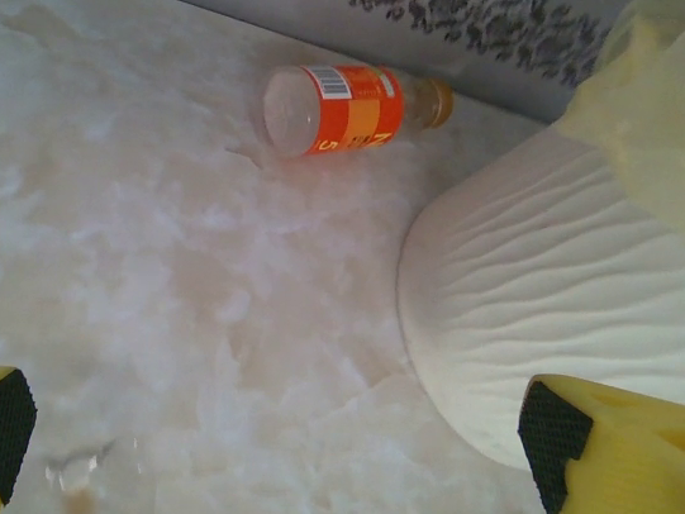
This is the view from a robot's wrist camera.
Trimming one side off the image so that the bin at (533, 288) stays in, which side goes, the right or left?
Left.
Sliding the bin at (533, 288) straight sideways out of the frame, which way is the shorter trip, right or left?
Right.
